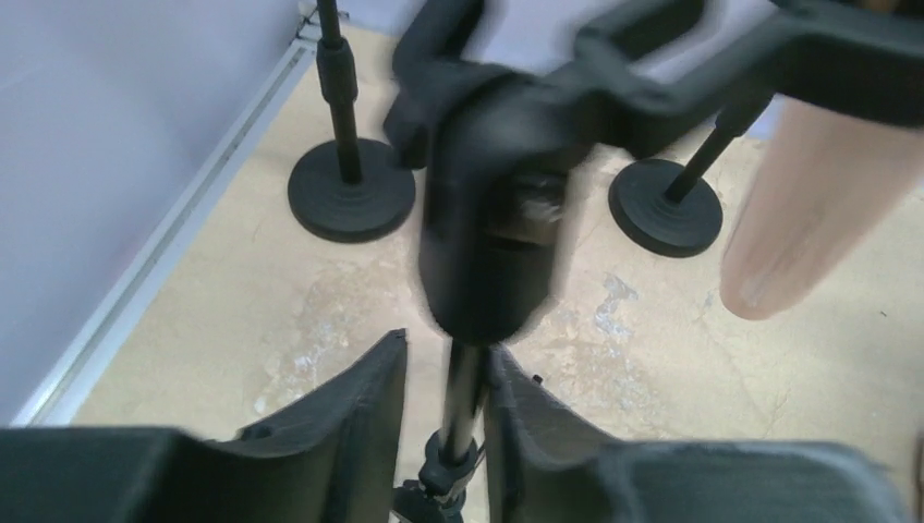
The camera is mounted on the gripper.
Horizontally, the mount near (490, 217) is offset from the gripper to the right.
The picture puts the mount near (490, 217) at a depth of 0.089 meters.
